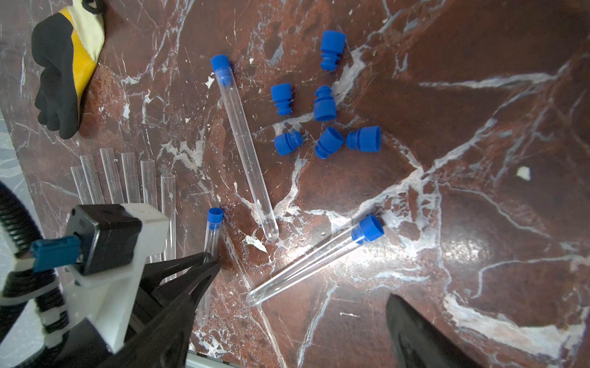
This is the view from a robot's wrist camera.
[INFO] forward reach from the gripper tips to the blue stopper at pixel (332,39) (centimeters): 9.8
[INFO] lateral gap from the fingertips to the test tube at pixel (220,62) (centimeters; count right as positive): -6.1
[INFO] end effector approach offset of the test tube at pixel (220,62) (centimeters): 14.2
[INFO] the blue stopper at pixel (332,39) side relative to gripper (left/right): right
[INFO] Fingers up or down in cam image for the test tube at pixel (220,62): up
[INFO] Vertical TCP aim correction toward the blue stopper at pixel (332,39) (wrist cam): up
